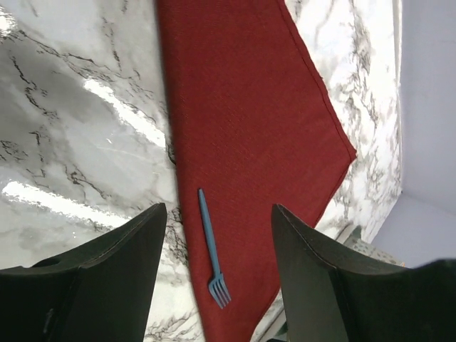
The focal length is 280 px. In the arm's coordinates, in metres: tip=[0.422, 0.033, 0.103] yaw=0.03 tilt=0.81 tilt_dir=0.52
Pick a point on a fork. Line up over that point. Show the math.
Fork: pixel (217, 286)
Where the gripper would land: (141, 157)
Error right in the image ≈ 0.064 m
Error up in the image ≈ -0.197 m
Image right, in the arm's axes = (cos(yaw), sin(yaw)) = (cos(0.03), sin(0.03)) = (1.000, 0.030)
Image up, in the arm's axes = (-sin(yaw), cos(yaw)) = (-0.030, 1.000)
Move = error right × image right + error up × image up = 0.064 × (1.000, 0.030) + (-0.197) × (-0.030, 1.000) = (0.070, -0.195) m
New position = tip + move = (0.422, 0.033) + (0.070, -0.195) = (0.492, -0.162) m
Distance to move = √(0.070² + (-0.195)²) = 0.207 m
Lined up before the move (within 0.02 m)? 0.207 ≥ 0.02, so no
